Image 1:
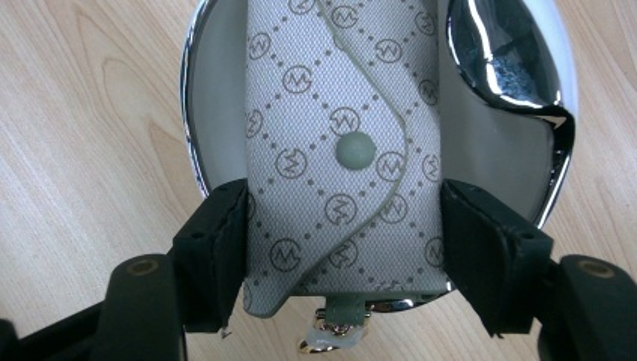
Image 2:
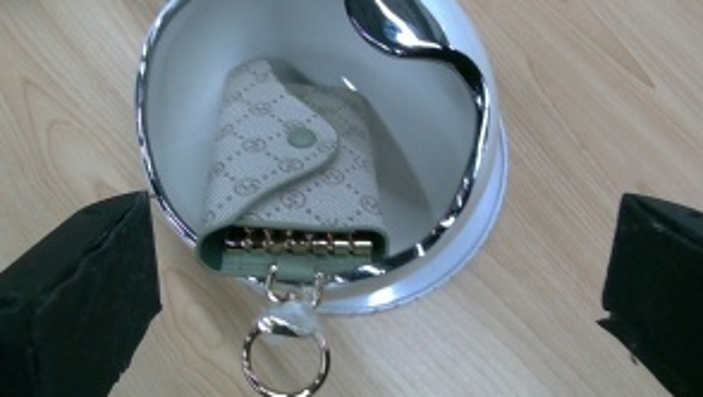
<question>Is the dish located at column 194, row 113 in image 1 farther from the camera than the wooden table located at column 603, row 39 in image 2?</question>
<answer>no</answer>
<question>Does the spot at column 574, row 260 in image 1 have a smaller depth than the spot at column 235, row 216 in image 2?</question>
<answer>yes</answer>
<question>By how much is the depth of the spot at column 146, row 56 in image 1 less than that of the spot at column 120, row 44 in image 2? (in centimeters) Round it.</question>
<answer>9 cm</answer>
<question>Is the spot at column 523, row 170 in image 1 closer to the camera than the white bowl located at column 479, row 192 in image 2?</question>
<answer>yes</answer>
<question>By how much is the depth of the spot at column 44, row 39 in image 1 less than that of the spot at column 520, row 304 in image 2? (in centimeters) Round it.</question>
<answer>9 cm</answer>
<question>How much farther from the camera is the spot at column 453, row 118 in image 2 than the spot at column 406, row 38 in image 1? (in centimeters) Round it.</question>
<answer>10 cm</answer>
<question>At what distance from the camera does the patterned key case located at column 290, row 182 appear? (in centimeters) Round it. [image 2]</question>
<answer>17 cm</answer>
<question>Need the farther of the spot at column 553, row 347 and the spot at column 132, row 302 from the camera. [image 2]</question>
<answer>the spot at column 553, row 347</answer>
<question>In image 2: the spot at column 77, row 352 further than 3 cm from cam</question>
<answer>yes</answer>
